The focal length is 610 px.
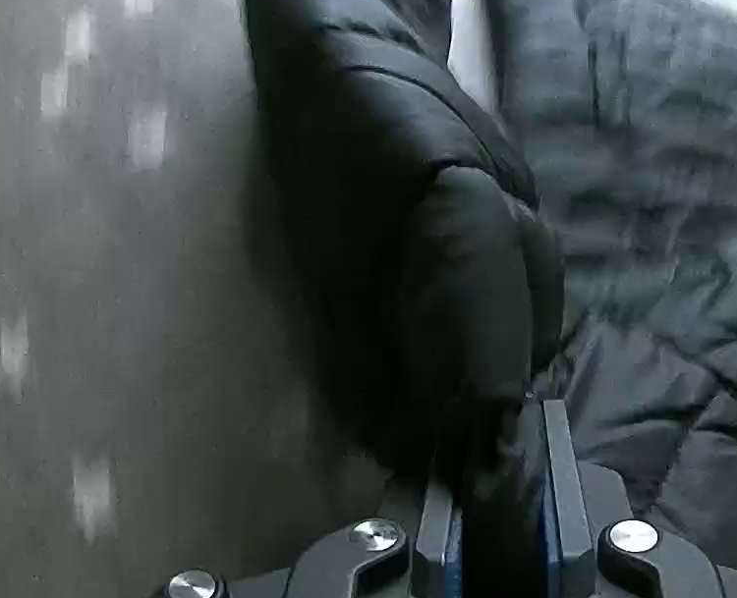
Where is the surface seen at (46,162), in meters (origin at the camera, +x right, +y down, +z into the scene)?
(-0.183, -0.069, 0.293)

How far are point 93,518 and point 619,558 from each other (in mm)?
230

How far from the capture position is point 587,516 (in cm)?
7.8

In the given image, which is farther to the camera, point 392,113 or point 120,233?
point 120,233

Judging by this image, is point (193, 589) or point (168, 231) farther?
point (168, 231)

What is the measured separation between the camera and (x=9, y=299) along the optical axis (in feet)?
0.86

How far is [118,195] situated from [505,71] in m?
0.22

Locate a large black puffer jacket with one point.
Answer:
(705, 188)

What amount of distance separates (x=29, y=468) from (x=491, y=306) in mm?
232

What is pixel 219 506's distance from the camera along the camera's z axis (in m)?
0.24

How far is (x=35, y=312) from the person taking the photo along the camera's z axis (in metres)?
0.26

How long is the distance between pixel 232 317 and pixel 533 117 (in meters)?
0.18

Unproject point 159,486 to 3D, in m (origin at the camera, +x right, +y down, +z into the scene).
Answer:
(-0.093, 0.080, 0.239)

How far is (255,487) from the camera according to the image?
245 mm

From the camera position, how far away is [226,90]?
325 mm

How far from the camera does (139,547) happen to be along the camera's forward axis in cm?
22.7

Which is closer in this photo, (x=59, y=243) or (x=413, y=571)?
(x=413, y=571)

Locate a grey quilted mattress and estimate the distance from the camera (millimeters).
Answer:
(16, 217), 278 millimeters

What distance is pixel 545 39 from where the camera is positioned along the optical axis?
31.8cm
